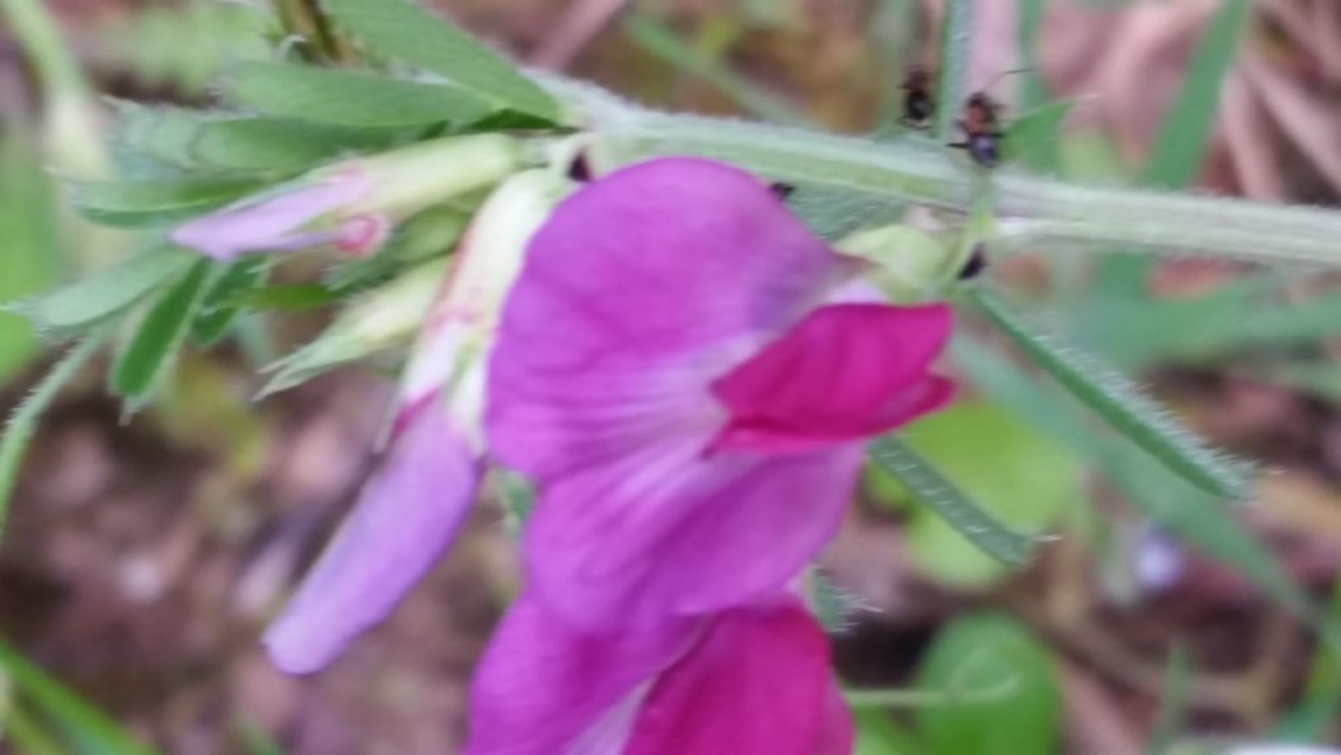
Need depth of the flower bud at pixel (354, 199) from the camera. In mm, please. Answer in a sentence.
The range from the camera to the flower bud at pixel (354, 199) is 100 millimeters.
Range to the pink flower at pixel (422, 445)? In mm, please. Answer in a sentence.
Along the camera's viewing axis, the pink flower at pixel (422, 445) is 99 millimeters out.
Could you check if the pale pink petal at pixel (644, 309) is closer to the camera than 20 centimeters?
Yes
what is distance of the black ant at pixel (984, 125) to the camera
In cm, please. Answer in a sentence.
The black ant at pixel (984, 125) sits 10.9 centimeters from the camera.
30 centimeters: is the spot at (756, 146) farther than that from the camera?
No
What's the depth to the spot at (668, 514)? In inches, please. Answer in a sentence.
Relative to the camera, the spot at (668, 514) sits at a depth of 3.7 inches.
